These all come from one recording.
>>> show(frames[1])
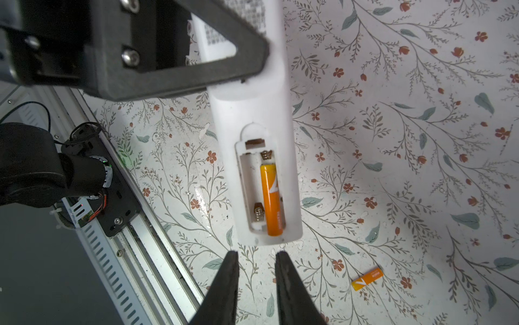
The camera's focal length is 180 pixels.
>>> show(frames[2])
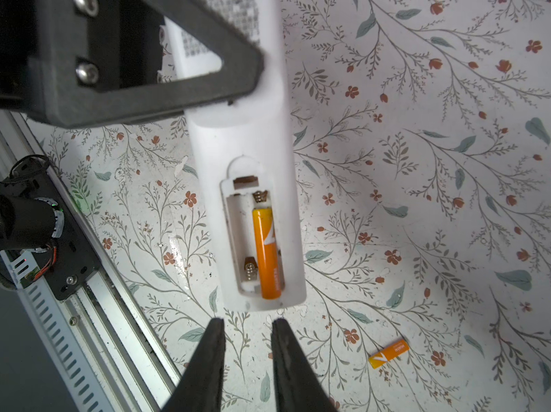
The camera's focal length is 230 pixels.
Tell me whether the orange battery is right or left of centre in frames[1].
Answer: Right
